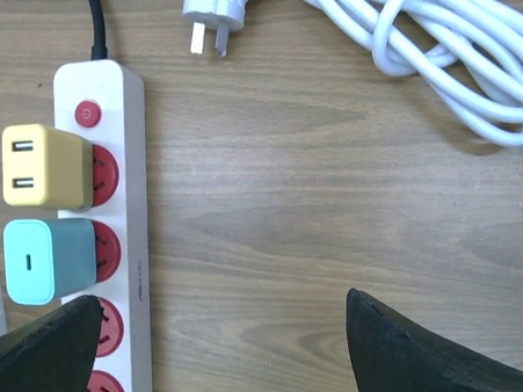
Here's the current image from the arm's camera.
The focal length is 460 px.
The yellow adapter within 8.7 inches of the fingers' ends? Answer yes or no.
Yes
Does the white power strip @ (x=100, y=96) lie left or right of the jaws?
Left
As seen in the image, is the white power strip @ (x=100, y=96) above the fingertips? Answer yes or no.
Yes
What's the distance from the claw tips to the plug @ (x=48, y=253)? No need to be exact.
~5 inches
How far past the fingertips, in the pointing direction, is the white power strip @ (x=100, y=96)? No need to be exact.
~6 inches
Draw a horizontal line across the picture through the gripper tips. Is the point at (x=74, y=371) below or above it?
Below
